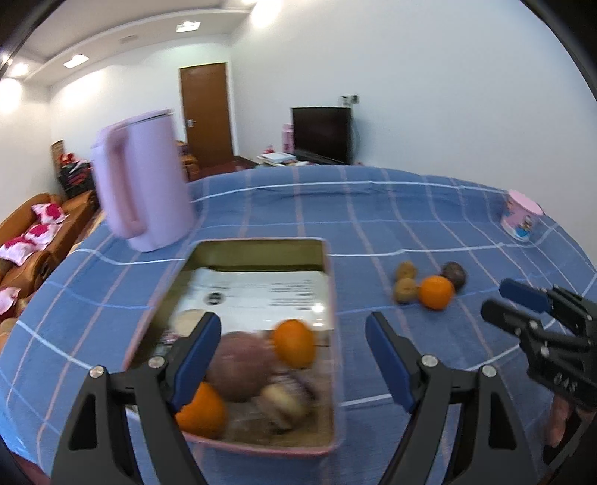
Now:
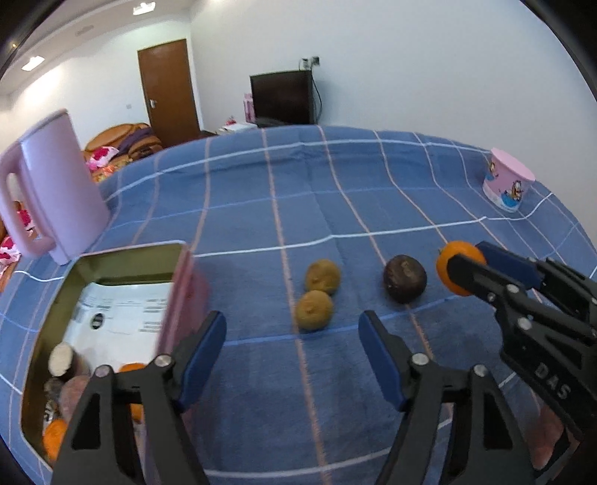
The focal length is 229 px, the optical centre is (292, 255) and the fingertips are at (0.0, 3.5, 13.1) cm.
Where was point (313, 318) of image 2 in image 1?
[409, 293]
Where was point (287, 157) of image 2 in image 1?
[360, 191]
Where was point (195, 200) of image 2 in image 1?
[286, 215]
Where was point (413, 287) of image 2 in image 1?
[460, 280]
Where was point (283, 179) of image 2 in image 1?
[358, 207]
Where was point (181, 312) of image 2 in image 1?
[335, 287]
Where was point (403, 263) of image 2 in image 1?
[453, 266]
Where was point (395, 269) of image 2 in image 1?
[448, 269]
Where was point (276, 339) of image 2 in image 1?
[383, 308]
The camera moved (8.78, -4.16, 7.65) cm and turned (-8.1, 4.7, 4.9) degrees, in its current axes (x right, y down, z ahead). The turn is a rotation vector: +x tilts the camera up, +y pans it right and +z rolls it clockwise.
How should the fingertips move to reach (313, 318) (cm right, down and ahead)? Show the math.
In image 1: (409, 293)
Lens distortion: too large to triangulate
Estimated depth ≈ 14.3 cm
Right of the camera ≈ 1.4 cm
Down from the camera ≈ 4.1 cm
Offset = (right, down, depth) - fingertips = (1.4, 4.1, 14.3) - (0.0, 3.5, 13.1) = (1.4, 0.6, 1.2) cm
Would closing now pinch that exact spot? maybe
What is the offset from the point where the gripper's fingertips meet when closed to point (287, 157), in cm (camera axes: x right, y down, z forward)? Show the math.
In image 1: (360, 191)
Lens distortion: too large to triangulate
Estimated depth ≈ 30.1 cm
Right of the camera ≈ -0.6 cm
Down from the camera ≈ -13.7 cm
Offset = (right, down, depth) - fingertips = (-0.6, -13.7, 30.1) - (0.0, 3.5, 13.1) = (-0.6, -17.2, 17.0) cm
Would closing now pinch that exact spot? no
